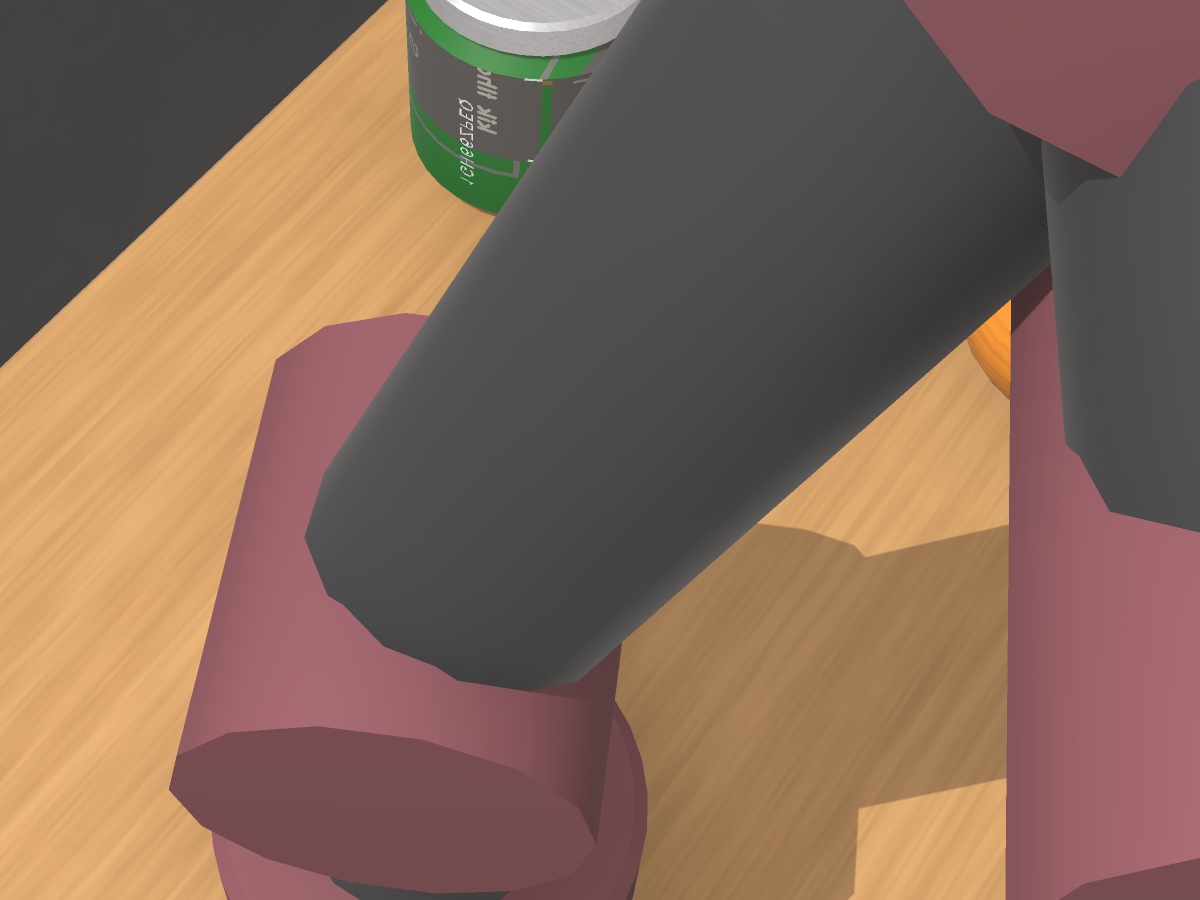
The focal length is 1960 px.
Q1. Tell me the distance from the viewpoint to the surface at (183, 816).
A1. 577 mm.

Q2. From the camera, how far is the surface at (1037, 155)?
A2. 244 mm.

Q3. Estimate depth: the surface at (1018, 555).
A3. 266 mm.

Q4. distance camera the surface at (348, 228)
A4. 694 mm.

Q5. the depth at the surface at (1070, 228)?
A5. 237 mm.

